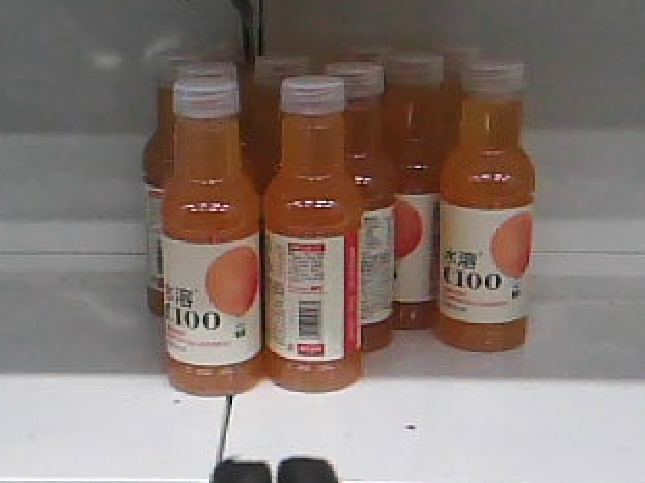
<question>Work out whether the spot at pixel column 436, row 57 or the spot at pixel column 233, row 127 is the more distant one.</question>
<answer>The spot at pixel column 436, row 57</answer>
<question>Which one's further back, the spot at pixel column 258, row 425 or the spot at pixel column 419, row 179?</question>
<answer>The spot at pixel column 419, row 179</answer>
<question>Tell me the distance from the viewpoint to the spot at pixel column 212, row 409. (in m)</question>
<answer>Around 0.632 meters</answer>
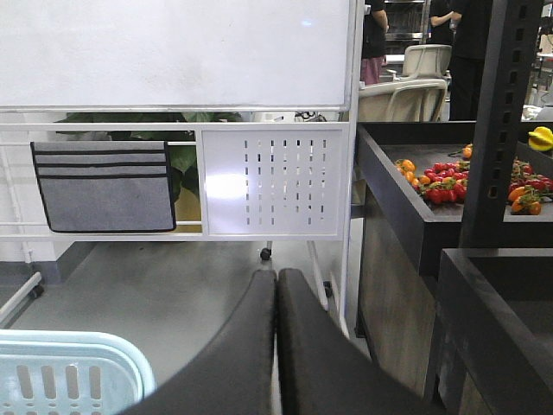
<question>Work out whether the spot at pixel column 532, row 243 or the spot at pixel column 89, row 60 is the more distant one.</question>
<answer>The spot at pixel column 89, row 60</answer>
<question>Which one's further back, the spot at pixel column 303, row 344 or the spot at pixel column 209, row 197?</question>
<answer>The spot at pixel column 209, row 197</answer>
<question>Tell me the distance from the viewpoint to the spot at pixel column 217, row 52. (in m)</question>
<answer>Around 1.175 meters</answer>
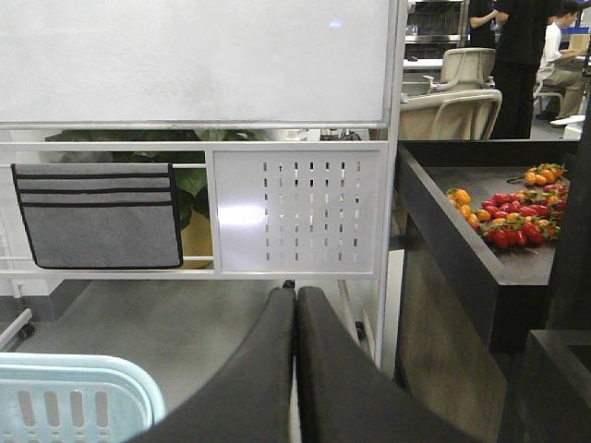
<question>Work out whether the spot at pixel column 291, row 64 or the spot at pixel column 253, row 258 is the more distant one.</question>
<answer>The spot at pixel column 253, row 258</answer>
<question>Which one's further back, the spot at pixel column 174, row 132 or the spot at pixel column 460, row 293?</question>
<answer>The spot at pixel column 174, row 132</answer>
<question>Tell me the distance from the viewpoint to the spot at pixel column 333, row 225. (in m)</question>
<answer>Around 1.199 meters</answer>
